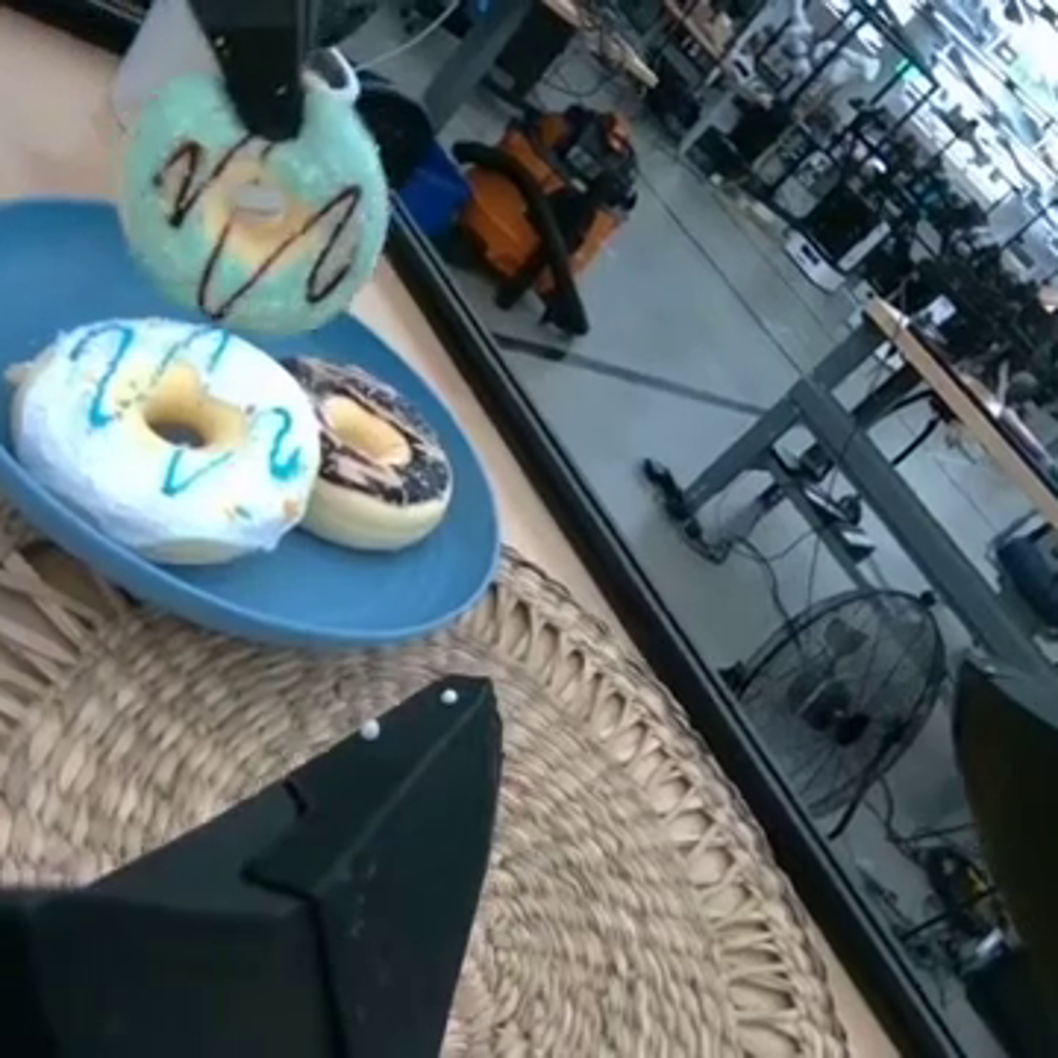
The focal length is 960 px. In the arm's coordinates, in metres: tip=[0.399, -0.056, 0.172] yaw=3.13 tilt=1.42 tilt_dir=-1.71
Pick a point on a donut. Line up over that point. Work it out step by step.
Donut: at (254, 192)
Where the gripper would land: below the image
Error right in the image ≈ -0.107 m
Error up in the image ≈ 0.228 m
Image right, in the arm's axes = (cos(yaw), sin(yaw)) = (cos(3.13), sin(3.13)) = (-1.000, 0.012)
Image up, in the arm's axes = (-sin(yaw), cos(yaw)) = (-0.012, -1.000)
Move = error right × image right + error up × image up = -0.107 × (-1.000, 0.012) + 0.228 × (-0.012, -1.000) = (0.104, -0.229) m
Goal = tip + move = (0.399, -0.056) + (0.104, -0.229) = (0.503, -0.285) m
Length of the move = √(0.104² + (-0.229)²) = 0.252 m
Lined up to begin with (within 0.02 m)? 0.252 ≥ 0.02, so no
